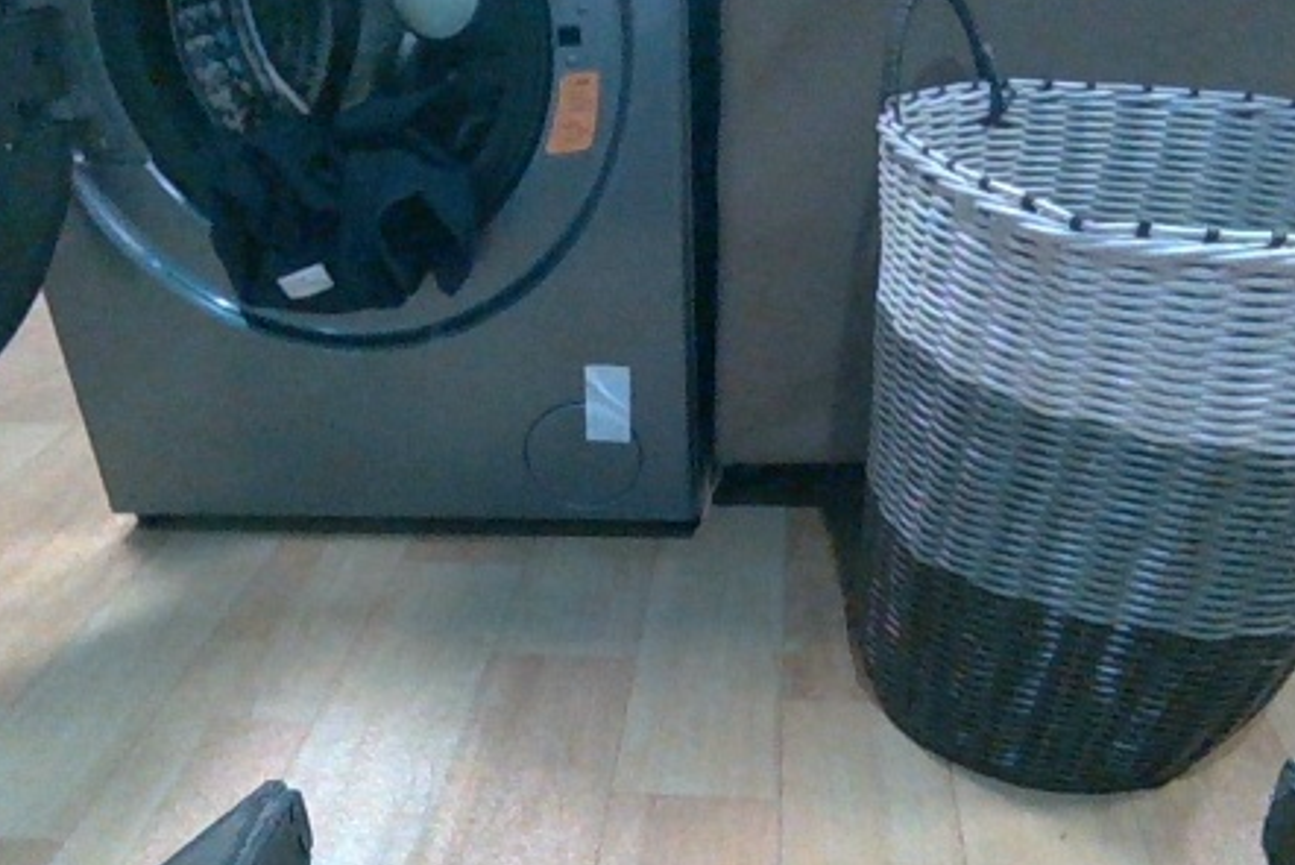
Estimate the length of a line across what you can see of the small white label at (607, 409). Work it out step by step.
Physical size ≈ 7.3 cm
Endpoints: (607, 367), (607, 441)
Size in the image = 441 - 367 = 74 px
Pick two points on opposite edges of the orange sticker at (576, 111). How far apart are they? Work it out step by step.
Physical size ≈ 6.4 cm
Endpoints: (570, 153), (583, 72)
Size in the image = √((583 - 570)² + (153 - 72)²) = 82 px
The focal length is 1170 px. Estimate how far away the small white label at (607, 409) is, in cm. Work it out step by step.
Depth = focal length × physical size / size in the image = 1170 × 7.3 / 74 = 115.4 cm
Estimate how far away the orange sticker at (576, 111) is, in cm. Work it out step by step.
Depth = focal length × physical size / size in the image = 1170 × 6.4 / 82 = 91.3 cm
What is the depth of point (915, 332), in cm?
79.6
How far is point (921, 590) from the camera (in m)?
0.87
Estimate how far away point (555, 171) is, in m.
0.98
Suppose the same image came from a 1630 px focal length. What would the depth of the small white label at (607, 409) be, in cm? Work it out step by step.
Depth = focal length × physical size / size in the image = 1630 × 7.3 / 74 = 160.8 cm
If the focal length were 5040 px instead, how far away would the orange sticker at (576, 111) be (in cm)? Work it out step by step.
Depth = focal length × physical size / size in the image = 5040 × 6.4 / 82 = 393.4 cm
